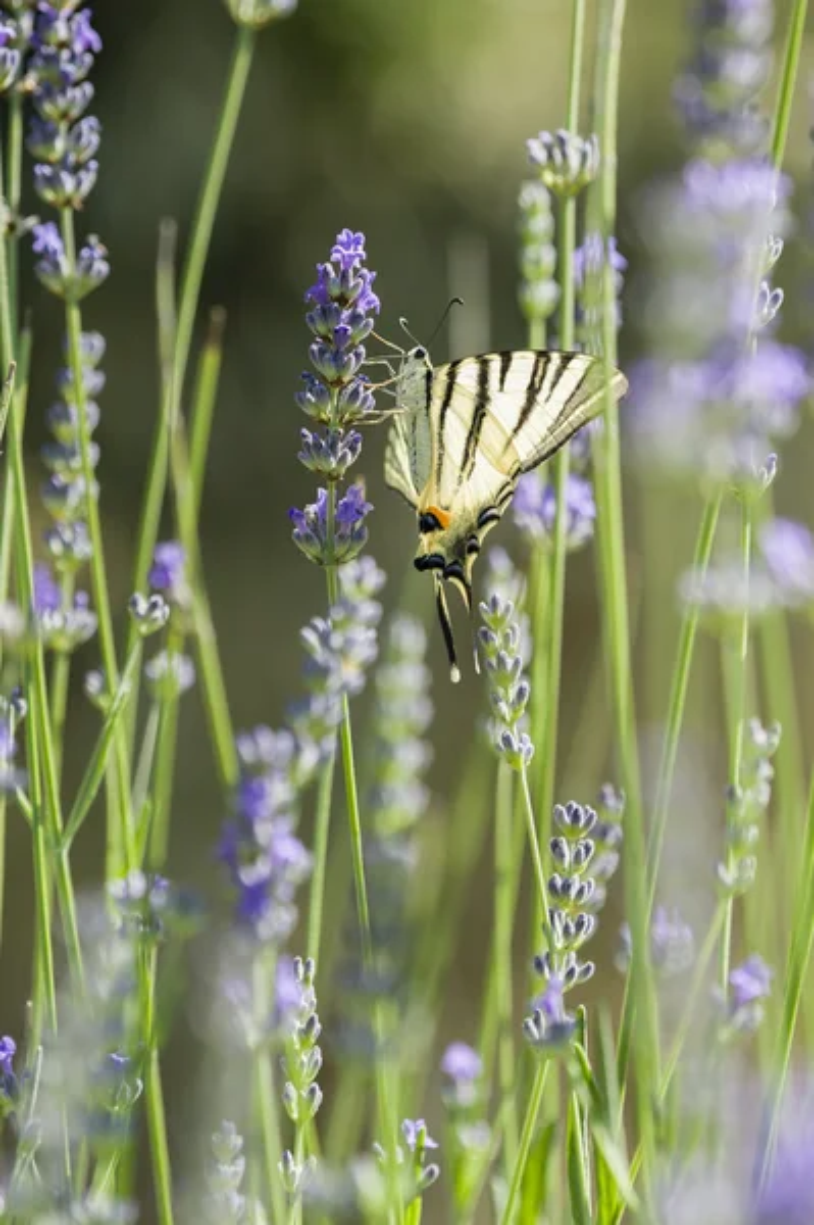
> Find the distance between the lavender flower @ x=335, y=401 and the camera.
334 mm
> Which one is deeper in the image, the surface at x=245, y=838 or the surface at x=462, y=411?
the surface at x=462, y=411
> What's the range from the camera to the surface at x=52, y=864?
346 mm
> What is the distance between the surface at x=462, y=411 and the lavender flower @ x=335, y=401, measured point to point?
91 mm
